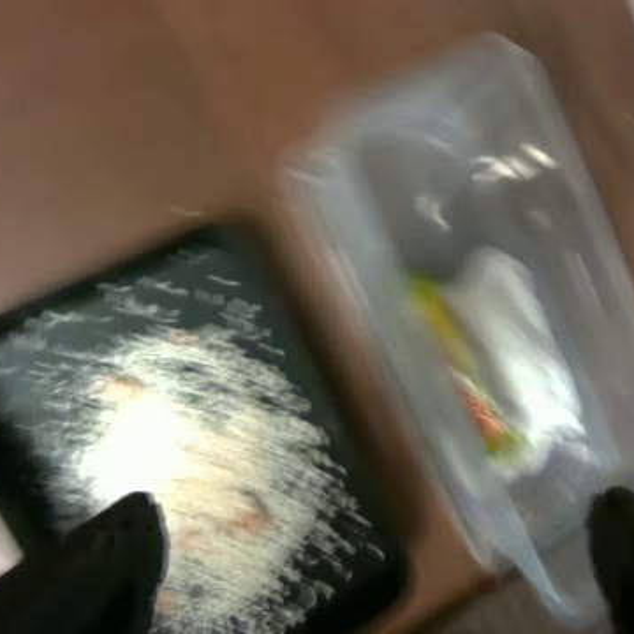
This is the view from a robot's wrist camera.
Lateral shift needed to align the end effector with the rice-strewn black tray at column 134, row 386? Left: 15.0 cm
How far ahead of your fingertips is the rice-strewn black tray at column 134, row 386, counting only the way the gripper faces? 23.3 cm
